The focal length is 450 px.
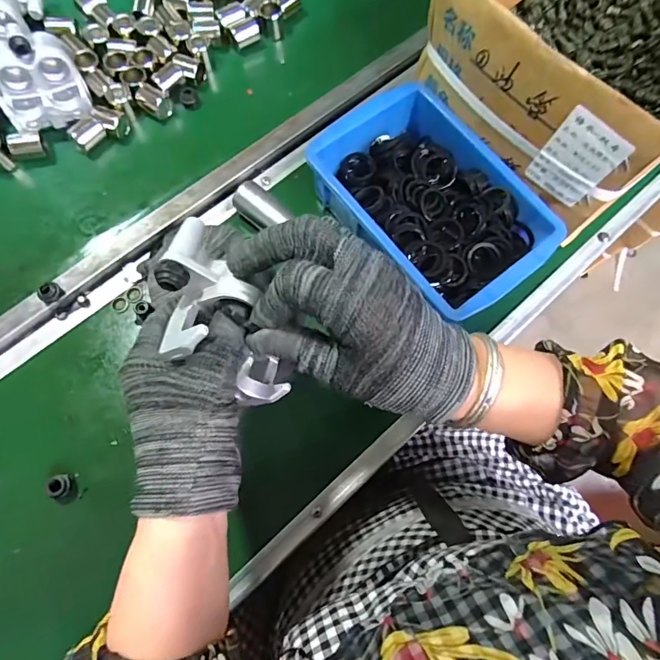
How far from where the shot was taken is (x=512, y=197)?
1.326 feet

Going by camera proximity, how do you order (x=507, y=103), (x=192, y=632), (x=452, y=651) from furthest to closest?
1. (x=507, y=103)
2. (x=192, y=632)
3. (x=452, y=651)

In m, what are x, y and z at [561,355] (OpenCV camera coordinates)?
(0.140, 0.016, 0.271)

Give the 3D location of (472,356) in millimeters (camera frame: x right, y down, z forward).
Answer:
(80, 15, 250)

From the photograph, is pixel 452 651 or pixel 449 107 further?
pixel 449 107

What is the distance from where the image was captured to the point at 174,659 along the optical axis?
21.7 centimetres

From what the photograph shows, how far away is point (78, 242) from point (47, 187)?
0.071 metres

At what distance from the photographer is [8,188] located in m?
0.429

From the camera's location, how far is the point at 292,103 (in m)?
0.473

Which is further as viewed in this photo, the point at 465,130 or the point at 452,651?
the point at 465,130

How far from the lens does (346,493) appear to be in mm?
368

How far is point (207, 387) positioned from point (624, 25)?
1.926 feet

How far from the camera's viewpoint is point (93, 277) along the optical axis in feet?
1.322

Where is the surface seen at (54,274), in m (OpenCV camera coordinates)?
(-0.247, -0.049, 0.401)

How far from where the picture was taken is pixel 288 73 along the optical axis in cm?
48.6

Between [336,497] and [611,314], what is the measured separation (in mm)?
1117

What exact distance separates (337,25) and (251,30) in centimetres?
9.8

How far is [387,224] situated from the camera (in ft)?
1.303

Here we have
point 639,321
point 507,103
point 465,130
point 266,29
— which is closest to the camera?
point 507,103

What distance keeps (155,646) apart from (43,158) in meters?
0.430

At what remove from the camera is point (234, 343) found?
0.244 m

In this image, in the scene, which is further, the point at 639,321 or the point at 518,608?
the point at 639,321

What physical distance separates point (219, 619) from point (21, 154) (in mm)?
429
